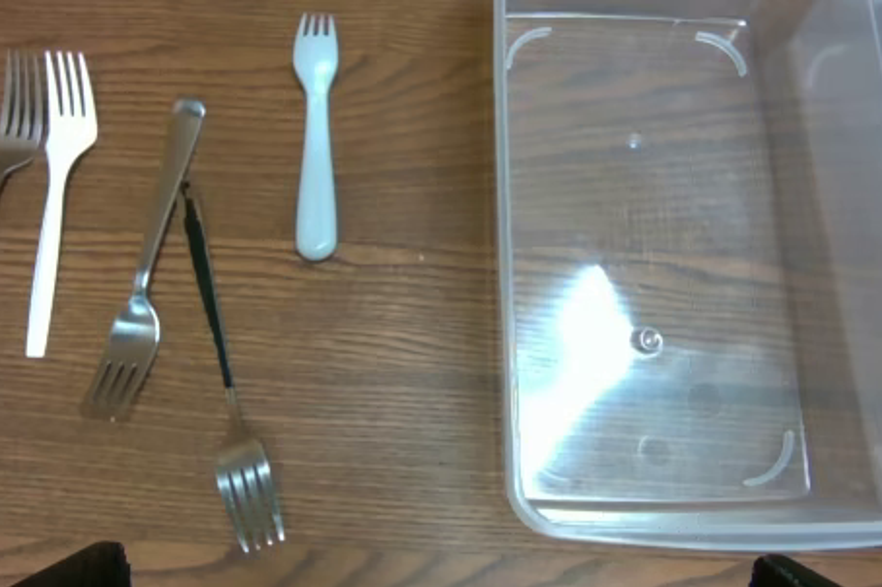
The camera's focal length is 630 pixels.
**Question:** Straight-line distance from the fingertips of the gripper to the metal fork at x=22, y=117: greater than 50 centimeters? Write 1 for yes and 0 for no.
**Answer:** 0

**Question:** Tell me: which way should the gripper move sideways to avoid the white fork at x=70, y=90, left or right?
**Answer:** right

